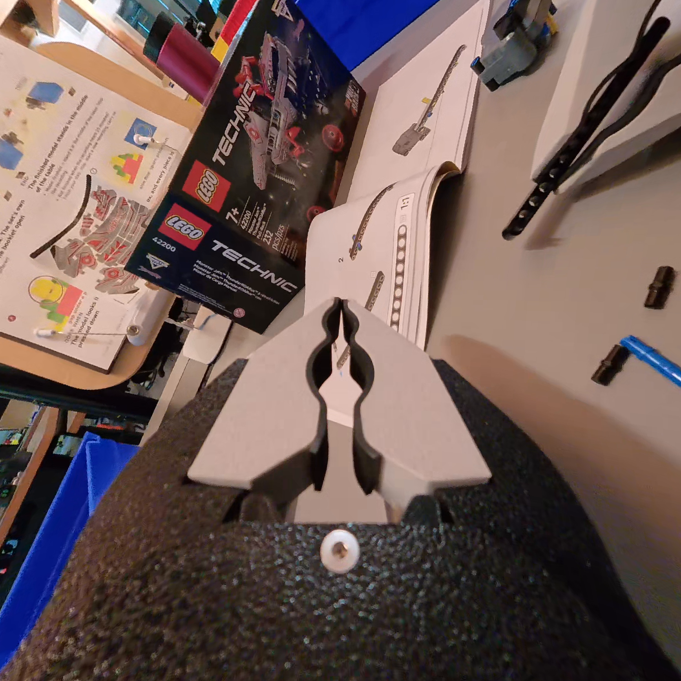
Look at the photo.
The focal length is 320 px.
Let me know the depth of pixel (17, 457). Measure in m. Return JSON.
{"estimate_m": 1.280}
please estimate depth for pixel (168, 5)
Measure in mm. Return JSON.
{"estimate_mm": 4724}
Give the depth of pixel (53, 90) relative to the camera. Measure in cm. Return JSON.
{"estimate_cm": 33.5}
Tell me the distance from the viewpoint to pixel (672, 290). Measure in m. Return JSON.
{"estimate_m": 0.117}
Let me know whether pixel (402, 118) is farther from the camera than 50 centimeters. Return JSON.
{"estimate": false}
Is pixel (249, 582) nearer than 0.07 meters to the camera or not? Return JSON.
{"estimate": true}
